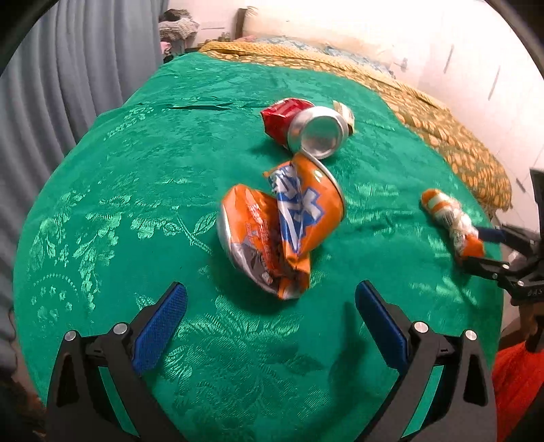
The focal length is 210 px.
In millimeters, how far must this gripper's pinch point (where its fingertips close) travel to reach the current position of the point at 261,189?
78

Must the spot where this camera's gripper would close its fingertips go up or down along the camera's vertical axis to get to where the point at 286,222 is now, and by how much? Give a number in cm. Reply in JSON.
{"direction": "up", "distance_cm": 3.7}

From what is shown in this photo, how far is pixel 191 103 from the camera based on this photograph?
0.894 ft

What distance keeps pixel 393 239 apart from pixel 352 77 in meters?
0.862

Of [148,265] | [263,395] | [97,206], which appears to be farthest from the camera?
[97,206]

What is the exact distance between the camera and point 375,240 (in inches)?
5.98

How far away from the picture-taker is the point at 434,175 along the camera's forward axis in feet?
0.832

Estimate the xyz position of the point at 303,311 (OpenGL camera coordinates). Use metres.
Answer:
(0.019, -0.049, -0.113)

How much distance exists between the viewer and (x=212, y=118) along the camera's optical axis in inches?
9.82

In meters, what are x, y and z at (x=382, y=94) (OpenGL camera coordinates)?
(0.423, 0.506, -0.592)

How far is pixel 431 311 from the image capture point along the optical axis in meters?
0.116

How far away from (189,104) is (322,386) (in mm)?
368

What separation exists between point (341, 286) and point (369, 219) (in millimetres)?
71

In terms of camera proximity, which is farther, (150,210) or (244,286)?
(150,210)

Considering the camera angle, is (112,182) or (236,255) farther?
(112,182)

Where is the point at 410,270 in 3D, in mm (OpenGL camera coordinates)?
(112, -35, -138)

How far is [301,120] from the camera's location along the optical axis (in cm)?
17.4

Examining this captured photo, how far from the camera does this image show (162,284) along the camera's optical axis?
112mm

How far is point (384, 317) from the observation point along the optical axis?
3.01 inches

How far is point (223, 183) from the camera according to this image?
6.73 inches

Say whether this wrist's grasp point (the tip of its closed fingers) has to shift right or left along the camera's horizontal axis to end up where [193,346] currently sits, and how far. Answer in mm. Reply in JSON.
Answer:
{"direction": "left", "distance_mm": 42}

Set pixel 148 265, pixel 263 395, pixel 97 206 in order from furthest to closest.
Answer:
pixel 97 206 > pixel 148 265 > pixel 263 395

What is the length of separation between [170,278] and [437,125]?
87.6 cm

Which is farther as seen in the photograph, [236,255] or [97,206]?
[97,206]

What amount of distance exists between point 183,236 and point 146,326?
76 mm

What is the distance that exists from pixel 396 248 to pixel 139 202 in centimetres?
21.6

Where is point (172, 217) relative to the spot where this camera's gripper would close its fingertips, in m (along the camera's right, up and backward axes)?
(-0.074, 0.042, -0.012)
